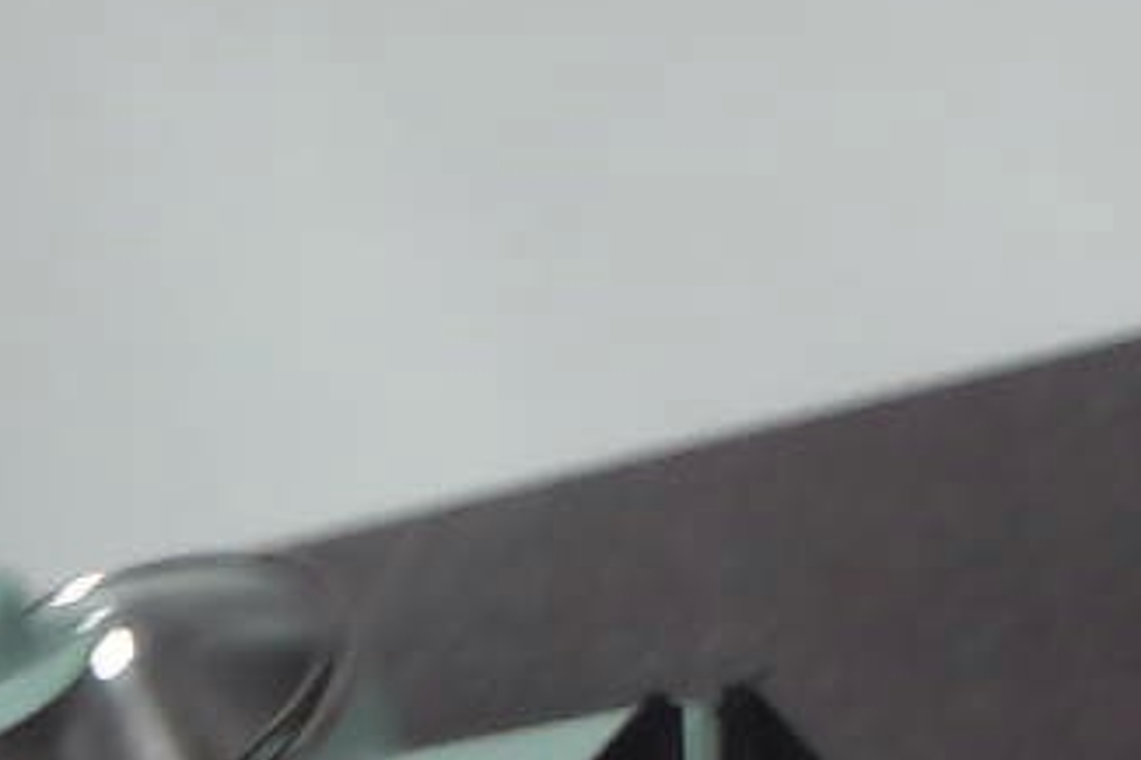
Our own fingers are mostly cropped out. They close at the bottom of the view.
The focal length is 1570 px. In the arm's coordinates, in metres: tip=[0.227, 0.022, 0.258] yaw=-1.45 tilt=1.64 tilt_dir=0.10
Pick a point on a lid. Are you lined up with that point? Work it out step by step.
Lid: at (19, 758)
Where the gripper would land if lowered straight down: below the image
Offset right in the image ≈ -0.177 m
Offset up in the image ≈ 0.195 m
Image right, in the arm's axes = (cos(yaw), sin(yaw)) = (cos(-1.45), sin(-1.45)) = (0.121, -0.993)
Image up, in the arm's axes = (-sin(yaw), cos(yaw)) = (0.993, 0.121)
Move = offset right × image right + offset up × image up = -0.177 × (0.121, -0.993) + 0.195 × (0.993, 0.121) = (0.172, 0.199) m
Target = tip + move = (0.227, 0.022) + (0.172, 0.199) = (0.399, 0.221) m
Distance to move = √(0.172² + 0.199²) = 0.263 m
Lined up (within 0.02 m)? 0.263 ≥ 0.02, so no
